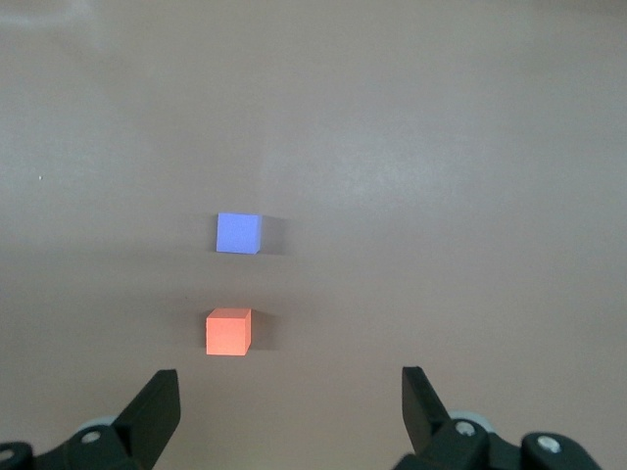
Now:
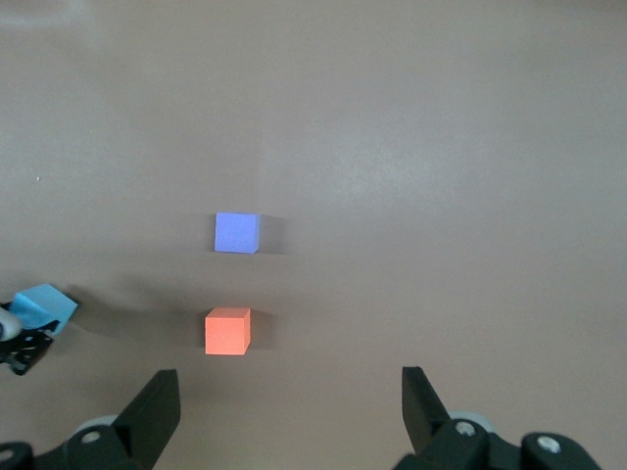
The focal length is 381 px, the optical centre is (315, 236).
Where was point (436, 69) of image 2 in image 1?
[438, 71]
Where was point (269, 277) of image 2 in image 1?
[271, 278]
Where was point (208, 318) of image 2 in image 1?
[209, 319]
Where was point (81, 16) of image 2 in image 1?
[85, 15]
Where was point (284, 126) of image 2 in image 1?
[286, 127]
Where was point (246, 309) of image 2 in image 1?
[247, 310]
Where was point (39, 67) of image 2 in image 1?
[42, 66]
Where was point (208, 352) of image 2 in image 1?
[208, 352]
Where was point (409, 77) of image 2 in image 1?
[411, 79]
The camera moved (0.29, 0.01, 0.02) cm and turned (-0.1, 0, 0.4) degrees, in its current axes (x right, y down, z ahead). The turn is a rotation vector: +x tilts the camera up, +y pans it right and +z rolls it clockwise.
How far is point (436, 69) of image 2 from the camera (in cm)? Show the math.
In image 1: (438, 71)
Lens distortion: small
Corrected for the turn = (438, 71) rotated by (0.1, 0, -0.4) degrees = (437, 69)
Parallax in x = 437 - 436 = 1 px, too small to triangulate
Depth ≈ 61.6 cm
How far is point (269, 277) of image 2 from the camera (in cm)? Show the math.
In image 1: (271, 278)
Lens distortion: small
Corrected for the turn = (271, 278) rotated by (0.1, 0, -0.4) degrees = (271, 278)
Parallax in x = 271 - 269 = 2 px, too small to triangulate
Depth ≈ 65.2 cm
